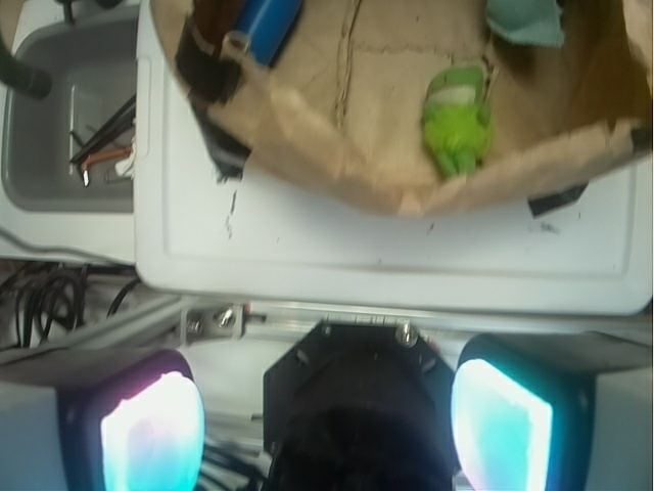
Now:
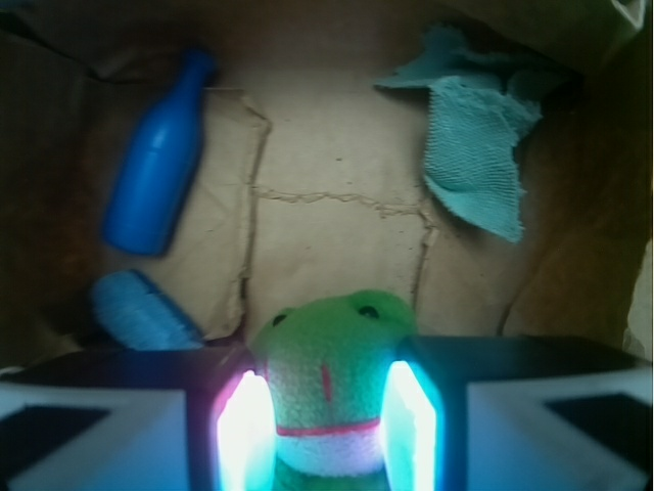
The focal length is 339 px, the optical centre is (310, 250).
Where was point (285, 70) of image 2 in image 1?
out of view
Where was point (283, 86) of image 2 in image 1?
out of view
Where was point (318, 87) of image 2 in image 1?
out of view
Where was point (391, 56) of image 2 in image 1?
out of view
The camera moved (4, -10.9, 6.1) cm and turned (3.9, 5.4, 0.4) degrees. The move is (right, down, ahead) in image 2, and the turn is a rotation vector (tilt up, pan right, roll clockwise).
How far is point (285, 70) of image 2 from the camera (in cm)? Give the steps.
Match in image 1: out of view, so can't triangulate
Estimated depth ≈ 21.7 cm
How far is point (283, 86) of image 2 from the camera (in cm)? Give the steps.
Match in image 1: out of view, so can't triangulate
Estimated depth ≈ 21.6 cm
